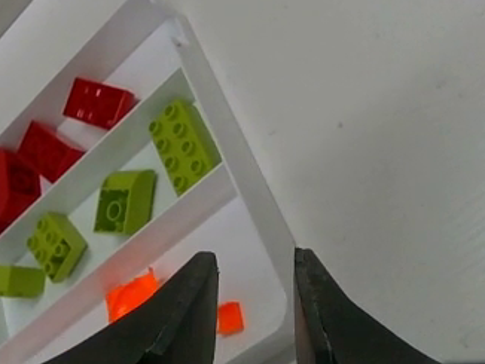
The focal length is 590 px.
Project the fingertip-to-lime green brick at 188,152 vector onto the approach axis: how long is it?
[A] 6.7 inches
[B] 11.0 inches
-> A
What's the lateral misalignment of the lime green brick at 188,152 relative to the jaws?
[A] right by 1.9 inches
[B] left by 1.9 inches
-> B
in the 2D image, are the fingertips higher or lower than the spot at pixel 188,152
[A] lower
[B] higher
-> A
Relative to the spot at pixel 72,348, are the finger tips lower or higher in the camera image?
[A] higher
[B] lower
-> A
